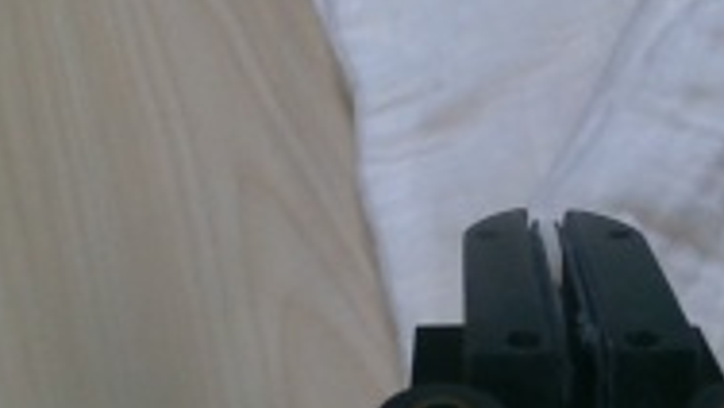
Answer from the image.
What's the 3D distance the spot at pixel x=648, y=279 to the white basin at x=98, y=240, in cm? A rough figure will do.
I can't spot any white basin.
Please estimate how far the spot at pixel x=140, y=348 lies from the spot at pixel x=340, y=182. [cm] A rough figure will do.
around 6 centimeters
towel visible? Return a boolean.
true
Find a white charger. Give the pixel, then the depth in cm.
I'd need a view that shows the white charger, and this one doesn't.
